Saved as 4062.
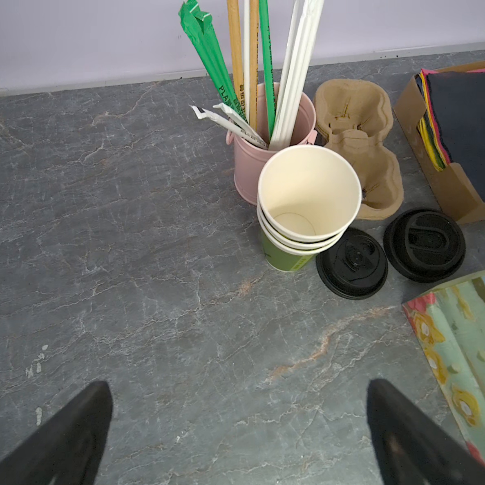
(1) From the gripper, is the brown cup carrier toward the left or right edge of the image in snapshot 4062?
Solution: right
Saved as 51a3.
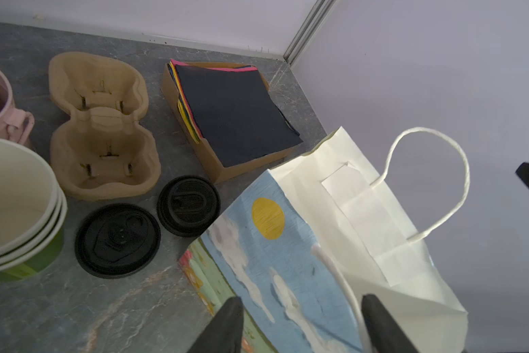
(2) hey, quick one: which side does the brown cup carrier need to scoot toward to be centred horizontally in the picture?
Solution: right
